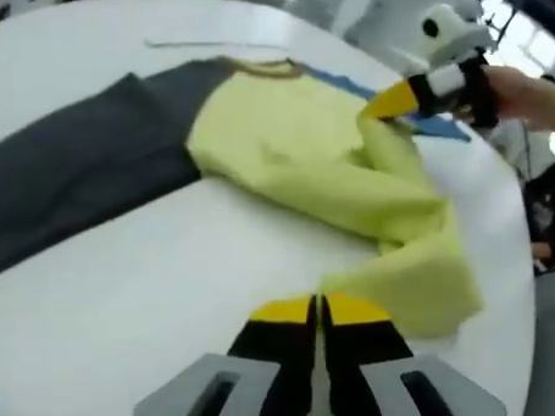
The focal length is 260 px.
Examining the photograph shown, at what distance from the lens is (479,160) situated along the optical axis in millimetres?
399

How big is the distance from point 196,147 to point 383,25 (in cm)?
505.2

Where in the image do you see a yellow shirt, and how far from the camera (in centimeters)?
(294, 149), 19.3 centimeters

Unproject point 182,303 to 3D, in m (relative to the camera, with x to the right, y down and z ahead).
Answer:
(-0.044, 0.043, 0.107)

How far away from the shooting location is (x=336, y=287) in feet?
0.40

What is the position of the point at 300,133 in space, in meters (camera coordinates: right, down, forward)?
(0.019, -0.064, 0.217)

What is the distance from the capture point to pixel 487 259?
0.630 feet

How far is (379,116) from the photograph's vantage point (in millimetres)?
194

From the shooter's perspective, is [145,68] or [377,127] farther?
[145,68]

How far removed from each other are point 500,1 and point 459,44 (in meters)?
4.75

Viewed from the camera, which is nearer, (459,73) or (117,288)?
(117,288)

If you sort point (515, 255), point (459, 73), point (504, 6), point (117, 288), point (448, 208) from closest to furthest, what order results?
1. point (117, 288)
2. point (448, 208)
3. point (459, 73)
4. point (515, 255)
5. point (504, 6)

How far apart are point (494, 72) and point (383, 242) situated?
211mm

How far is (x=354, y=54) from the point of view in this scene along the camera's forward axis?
0.64m

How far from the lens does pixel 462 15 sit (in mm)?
150

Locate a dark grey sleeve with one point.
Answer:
[50,186]

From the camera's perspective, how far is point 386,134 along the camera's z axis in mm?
188

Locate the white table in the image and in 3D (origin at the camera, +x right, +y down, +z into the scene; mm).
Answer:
[136, 301], at (-65, 43, 99)

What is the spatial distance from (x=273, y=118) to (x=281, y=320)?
0.584 ft

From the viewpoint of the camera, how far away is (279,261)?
0.14m
